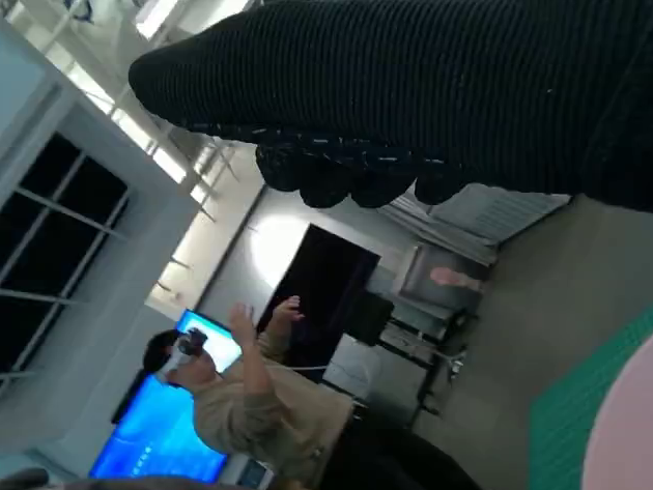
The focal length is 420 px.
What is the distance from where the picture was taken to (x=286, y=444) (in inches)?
43.59

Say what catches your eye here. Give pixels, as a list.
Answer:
- blue screen (160, 437)

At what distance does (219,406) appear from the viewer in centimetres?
119.1

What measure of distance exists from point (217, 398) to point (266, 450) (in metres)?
0.208

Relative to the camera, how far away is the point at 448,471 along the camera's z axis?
1087 mm

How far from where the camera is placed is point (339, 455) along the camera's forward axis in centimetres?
112.3

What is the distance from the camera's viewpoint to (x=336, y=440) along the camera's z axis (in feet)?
3.757

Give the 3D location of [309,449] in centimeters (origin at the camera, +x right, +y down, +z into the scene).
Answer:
(-4.6, 54.6, 111.1)

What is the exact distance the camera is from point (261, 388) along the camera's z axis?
1.078 meters

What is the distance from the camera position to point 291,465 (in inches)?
43.21

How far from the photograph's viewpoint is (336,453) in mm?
1129

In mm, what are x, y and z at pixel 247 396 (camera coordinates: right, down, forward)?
(-206, 394, 1083)

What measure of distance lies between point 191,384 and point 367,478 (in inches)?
23.37
